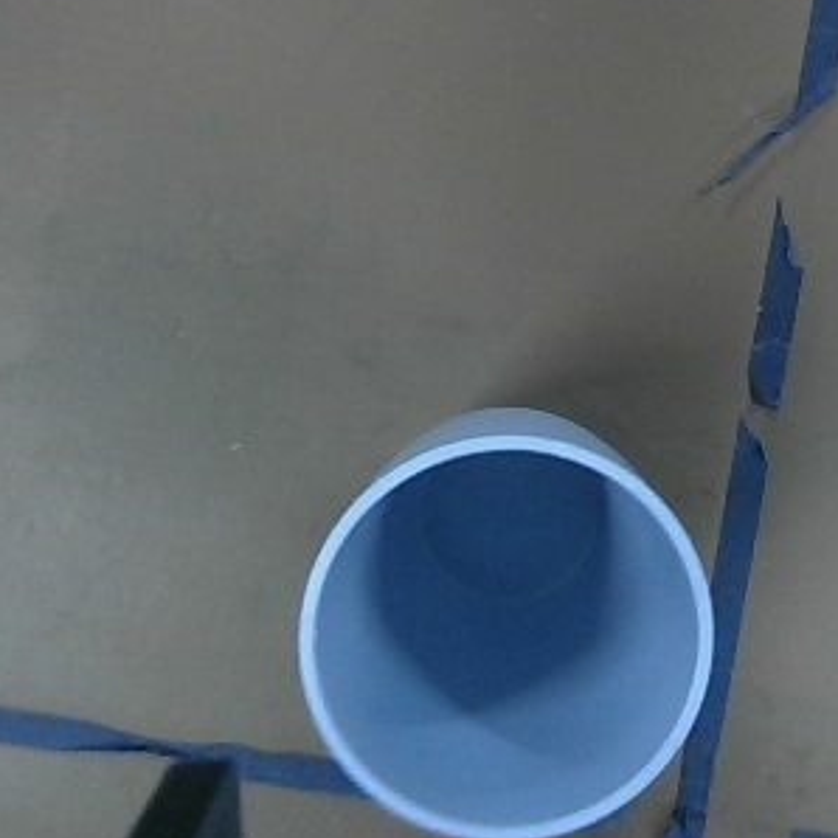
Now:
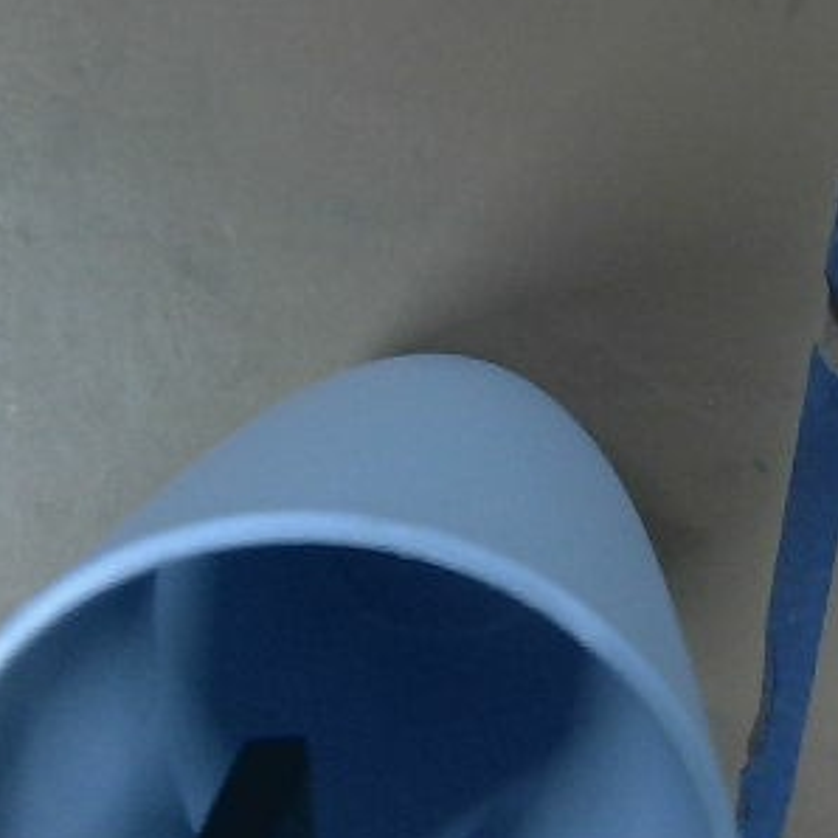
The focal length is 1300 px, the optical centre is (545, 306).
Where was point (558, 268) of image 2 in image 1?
[585, 364]
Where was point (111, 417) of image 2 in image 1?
[297, 453]
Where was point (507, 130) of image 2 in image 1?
[558, 279]
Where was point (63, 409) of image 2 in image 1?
[267, 447]
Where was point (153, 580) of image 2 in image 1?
[366, 524]
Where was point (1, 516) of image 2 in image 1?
[219, 517]
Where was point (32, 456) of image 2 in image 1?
[243, 478]
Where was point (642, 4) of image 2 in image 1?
[641, 207]
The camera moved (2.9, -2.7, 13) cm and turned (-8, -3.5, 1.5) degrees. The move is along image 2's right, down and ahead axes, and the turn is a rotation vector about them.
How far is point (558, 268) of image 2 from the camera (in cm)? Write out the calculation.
Match in image 1: (585, 364)
Lens distortion: small
Corrected for the turn = (585, 364) rotated by (8, 3.5, -1.5) degrees = (664, 180)
Parallax in x = 664 - 558 = 106 px
Pixels from centre = 664 - 545 = 119 px
Depth = (focal length * move right - pixels from centre * move ahead) / parallax = (1300 * 2.9 - 119 * 13) / 106 = (3770 - 1547) / 106 = 2223 / 106 = 21.0 cm
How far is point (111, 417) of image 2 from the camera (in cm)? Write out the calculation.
Match in image 1: (297, 453)
Lens distortion: small
Corrected for the turn = (297, 453) rotated by (8, 3.5, -1.5) degrees = (381, 276)
Parallax in x = 381 - 111 = 270 px
Pixels from centre = 381 - 545 = -164 px
Depth = (focal length * move right - pixels from centre * move ahead) / parallax = (1300 * 2.9 - (-164) * 13) / 270 = (3770 - (-2132)) / 270 = 5902 / 270 = 21.9 cm
